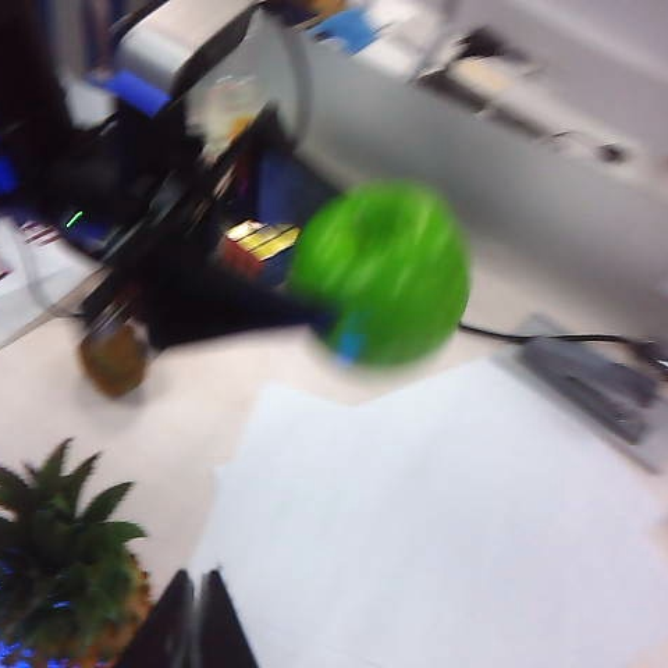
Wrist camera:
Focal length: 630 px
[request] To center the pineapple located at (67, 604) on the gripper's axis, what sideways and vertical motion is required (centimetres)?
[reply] left by 9.3 centimetres; down by 21.4 centimetres
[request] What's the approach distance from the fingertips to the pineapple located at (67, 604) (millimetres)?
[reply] roughly 145 millimetres
